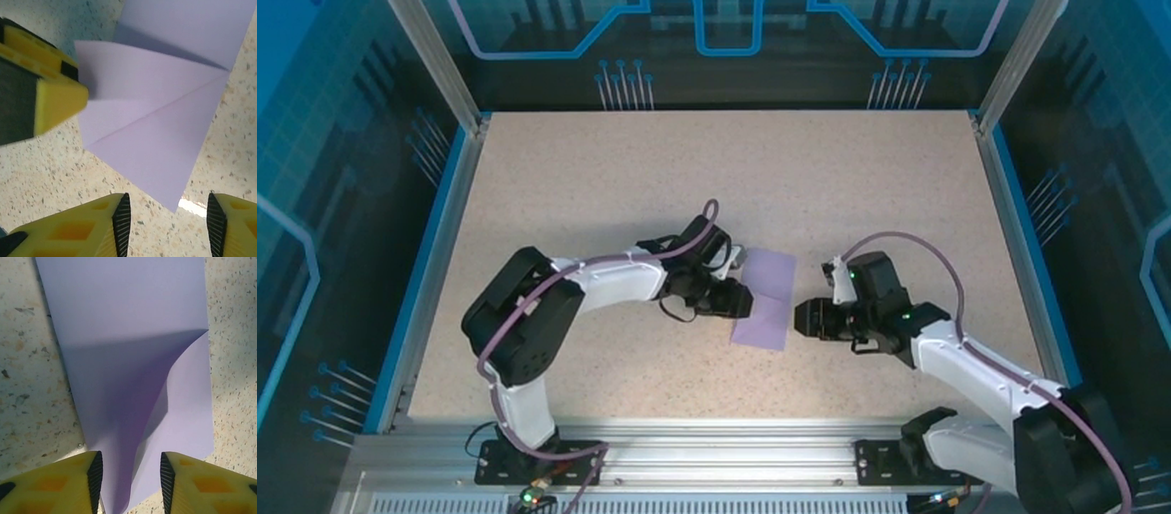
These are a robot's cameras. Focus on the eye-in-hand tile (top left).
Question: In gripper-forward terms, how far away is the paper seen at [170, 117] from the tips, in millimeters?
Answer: 79

